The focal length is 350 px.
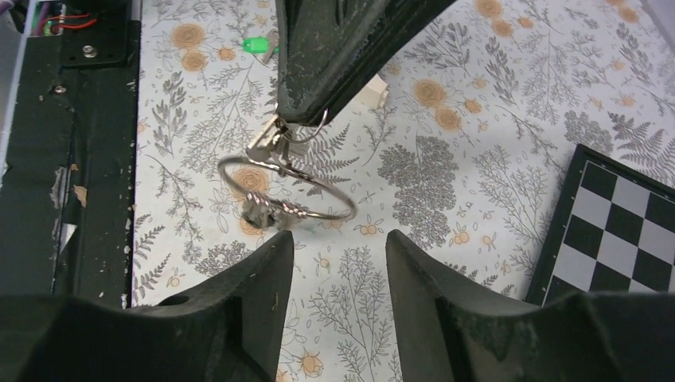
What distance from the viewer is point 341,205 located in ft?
1.174

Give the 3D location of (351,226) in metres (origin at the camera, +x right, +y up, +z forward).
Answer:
(0.011, -0.032, 0.350)

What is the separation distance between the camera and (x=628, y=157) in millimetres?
406

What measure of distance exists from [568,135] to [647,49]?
20.9 cm

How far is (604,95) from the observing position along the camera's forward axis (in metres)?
0.438

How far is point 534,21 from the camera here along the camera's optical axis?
476 mm

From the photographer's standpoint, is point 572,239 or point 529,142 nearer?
point 572,239

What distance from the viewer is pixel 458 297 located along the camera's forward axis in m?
0.077

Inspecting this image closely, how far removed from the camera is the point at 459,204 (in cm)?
36.8

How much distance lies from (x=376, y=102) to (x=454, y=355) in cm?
35.4

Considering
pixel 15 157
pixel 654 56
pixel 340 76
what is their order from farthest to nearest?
pixel 654 56 → pixel 15 157 → pixel 340 76

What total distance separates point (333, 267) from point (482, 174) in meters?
0.195

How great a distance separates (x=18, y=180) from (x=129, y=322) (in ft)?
1.370

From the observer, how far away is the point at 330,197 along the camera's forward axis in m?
0.360

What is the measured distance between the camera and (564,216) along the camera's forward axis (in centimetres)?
35.0

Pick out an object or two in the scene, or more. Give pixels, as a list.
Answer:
- ring [286, 191]

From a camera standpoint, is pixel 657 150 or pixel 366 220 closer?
pixel 366 220

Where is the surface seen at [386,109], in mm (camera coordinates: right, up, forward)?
(54, 100, 404)
